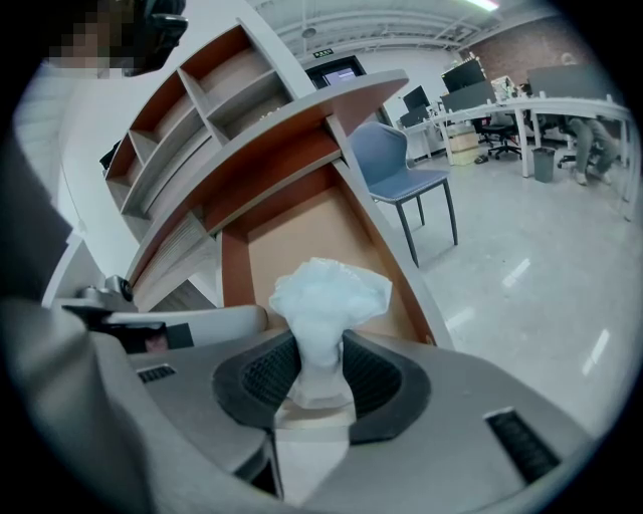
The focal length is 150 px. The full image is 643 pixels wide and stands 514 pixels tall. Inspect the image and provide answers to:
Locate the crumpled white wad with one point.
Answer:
[327,296]

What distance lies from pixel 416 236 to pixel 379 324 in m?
1.006

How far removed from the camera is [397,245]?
4.28 inches

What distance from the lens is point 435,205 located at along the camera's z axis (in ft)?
3.590

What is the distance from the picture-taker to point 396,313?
0.432 ft

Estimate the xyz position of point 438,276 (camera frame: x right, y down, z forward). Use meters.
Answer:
(0.579, 0.122, 0.641)

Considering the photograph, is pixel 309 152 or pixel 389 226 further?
pixel 309 152

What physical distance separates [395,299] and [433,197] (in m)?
1.566

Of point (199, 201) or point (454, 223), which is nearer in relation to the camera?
point (199, 201)

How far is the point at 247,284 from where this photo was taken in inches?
7.38

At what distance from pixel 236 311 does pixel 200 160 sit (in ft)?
2.177

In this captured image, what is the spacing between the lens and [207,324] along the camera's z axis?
0.222 feet

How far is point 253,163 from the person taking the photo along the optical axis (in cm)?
15.9

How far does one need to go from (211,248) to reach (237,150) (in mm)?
146

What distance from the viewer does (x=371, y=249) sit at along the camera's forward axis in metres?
0.167

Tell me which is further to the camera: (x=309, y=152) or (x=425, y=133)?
(x=425, y=133)

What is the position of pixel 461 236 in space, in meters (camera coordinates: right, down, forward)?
(0.850, -0.098, 0.727)

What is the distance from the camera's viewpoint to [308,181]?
196mm
